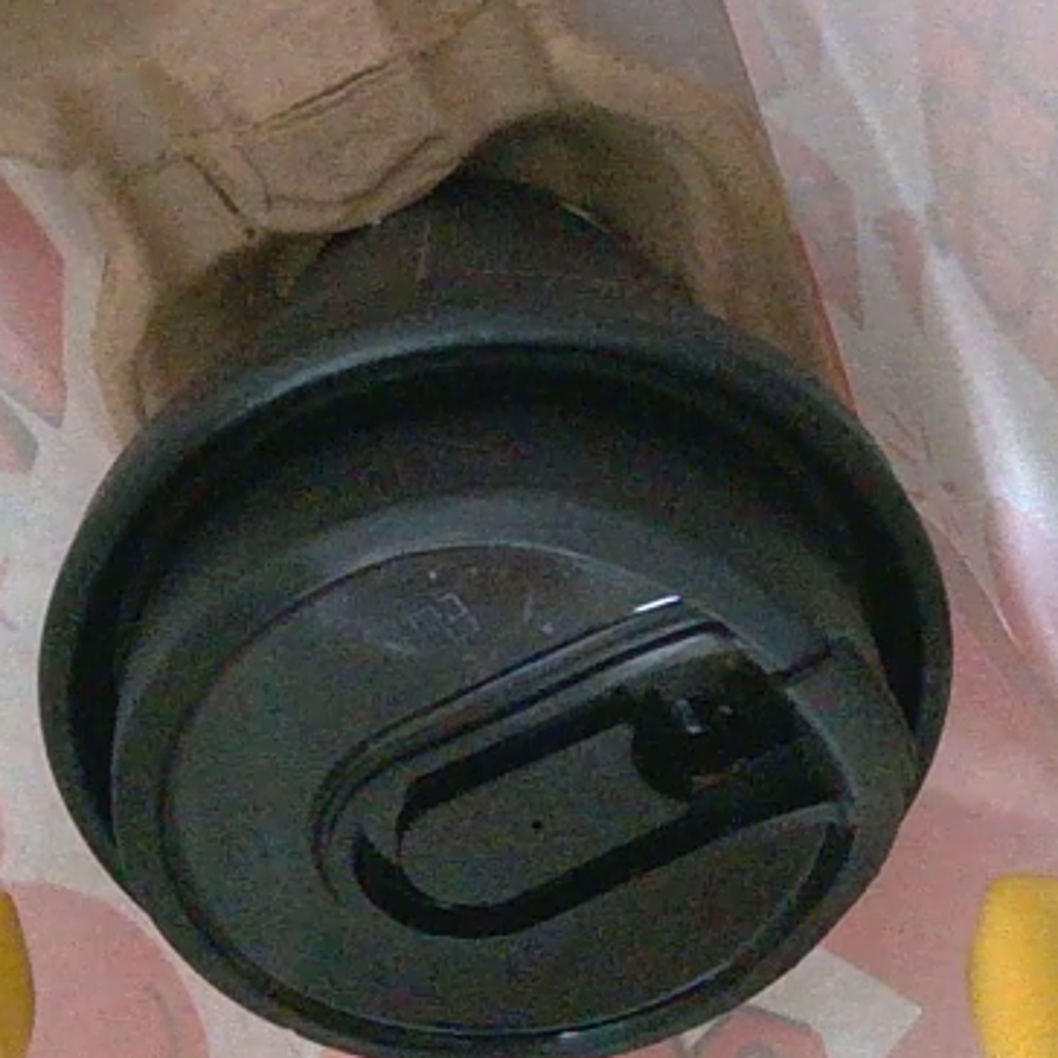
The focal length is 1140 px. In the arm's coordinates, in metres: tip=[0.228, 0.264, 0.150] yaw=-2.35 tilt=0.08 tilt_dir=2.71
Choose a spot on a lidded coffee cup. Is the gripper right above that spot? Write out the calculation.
Lidded coffee cup: at (501, 728)
Where the gripper would land: (497, 854)
Offset right in the image ≈ 0.000 m
Offset up in the image ≈ 0.014 m
Image right, in the arm's axes = (cos(yaw), sin(yaw)) = (cos(-2.35), sin(-2.35)) = (-0.703, -0.711)
Image up, in the arm's axes = (-sin(yaw), cos(yaw)) = (0.711, -0.703)
Move = offset right · image right + offset up · image up = 0.000 · (-0.703, -0.711) + 0.014 · (0.711, -0.703) = (0.010, -0.010) m
New position = tip + move = (0.228, 0.264) + (0.010, -0.010) = (0.238, 0.254) m
Length of the move = √(0.010² + (-0.010)²) = 0.014 m
Lined up (within 0.02 m)? 0.014 < 0.02, so yes
